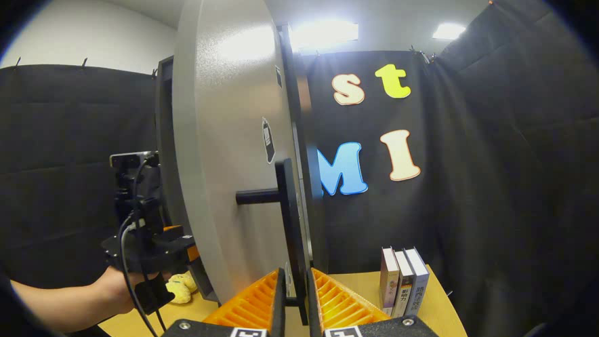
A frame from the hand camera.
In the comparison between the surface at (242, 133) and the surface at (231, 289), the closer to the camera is the surface at (231, 289).
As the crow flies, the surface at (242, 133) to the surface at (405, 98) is 116.6 cm.
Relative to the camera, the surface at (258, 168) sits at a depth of 16.5 cm.
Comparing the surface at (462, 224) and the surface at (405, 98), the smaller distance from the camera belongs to the surface at (462, 224).
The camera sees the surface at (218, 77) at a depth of 11.0 cm.
